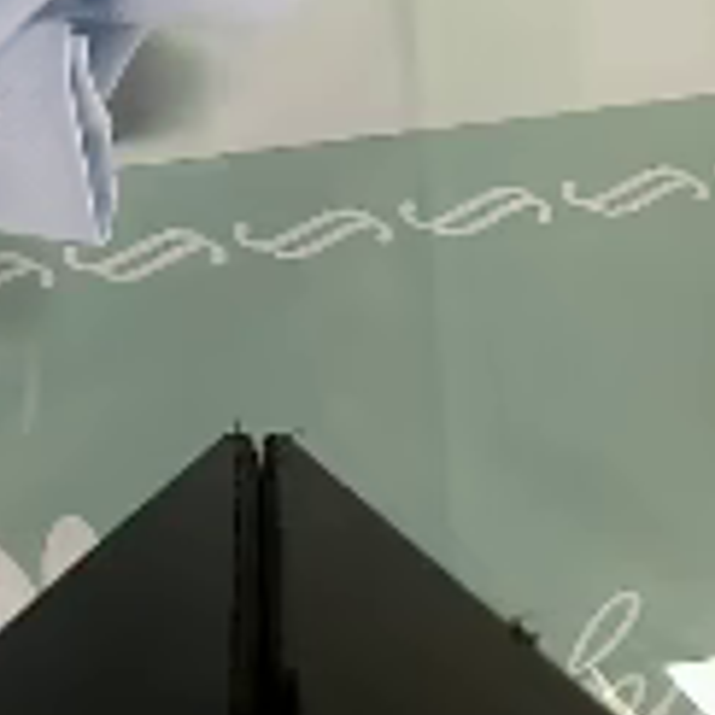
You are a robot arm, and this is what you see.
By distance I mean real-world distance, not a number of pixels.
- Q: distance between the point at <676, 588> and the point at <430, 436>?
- 7.1 cm
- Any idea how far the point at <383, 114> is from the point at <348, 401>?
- 6.1 cm
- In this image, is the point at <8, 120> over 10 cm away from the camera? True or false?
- true
